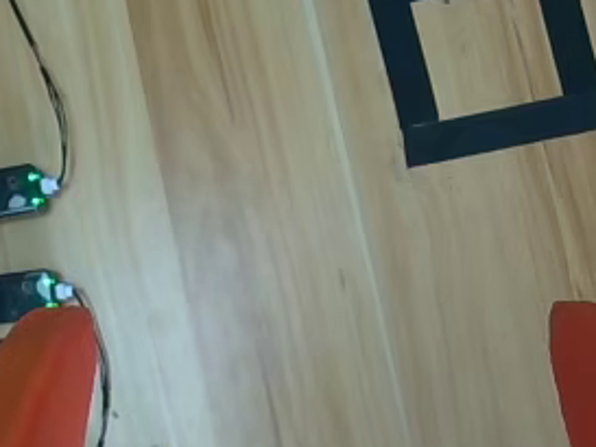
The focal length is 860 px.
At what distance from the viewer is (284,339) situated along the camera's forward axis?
41.4cm

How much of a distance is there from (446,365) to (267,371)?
8.7cm

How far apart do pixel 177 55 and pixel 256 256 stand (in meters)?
0.108

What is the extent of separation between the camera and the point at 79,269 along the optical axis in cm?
42.0

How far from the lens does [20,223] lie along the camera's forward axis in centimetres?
42.3

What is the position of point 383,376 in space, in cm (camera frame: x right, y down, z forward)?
(4.1, 7.4, 41.1)

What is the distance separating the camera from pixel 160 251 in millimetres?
421

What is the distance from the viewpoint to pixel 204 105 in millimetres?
430

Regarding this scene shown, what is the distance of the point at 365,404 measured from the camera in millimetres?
410

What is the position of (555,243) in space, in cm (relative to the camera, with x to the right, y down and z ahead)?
(12.5, 1.0, 41.8)

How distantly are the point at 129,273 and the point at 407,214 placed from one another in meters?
0.139

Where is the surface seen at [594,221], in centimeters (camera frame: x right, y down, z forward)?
(14.5, -0.1, 41.9)

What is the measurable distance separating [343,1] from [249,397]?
202 millimetres

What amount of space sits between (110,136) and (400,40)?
15.2cm

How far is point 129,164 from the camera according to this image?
0.426 meters

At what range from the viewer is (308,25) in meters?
0.434

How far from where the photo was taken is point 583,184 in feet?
1.384

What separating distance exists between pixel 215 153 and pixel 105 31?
8.3cm
